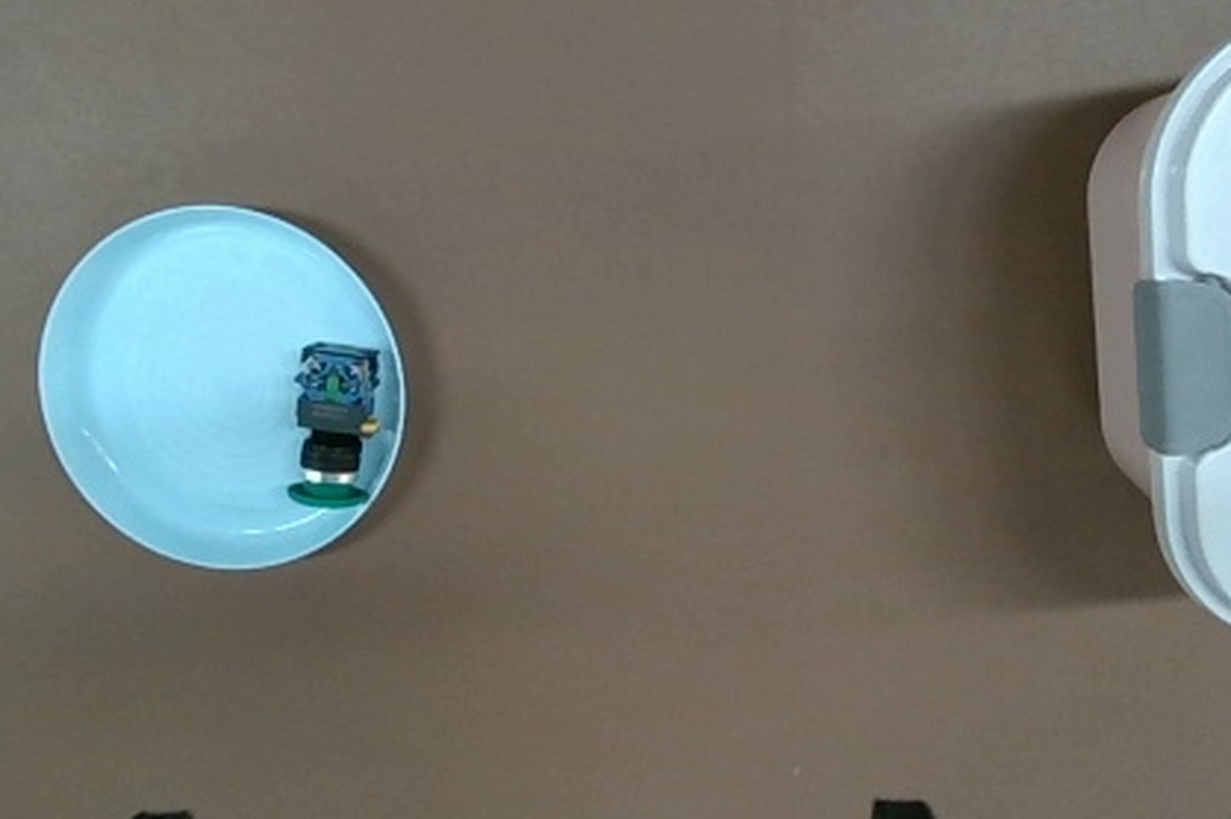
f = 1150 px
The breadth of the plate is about 18.6 centimeters.
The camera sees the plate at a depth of 58.2 centimeters.
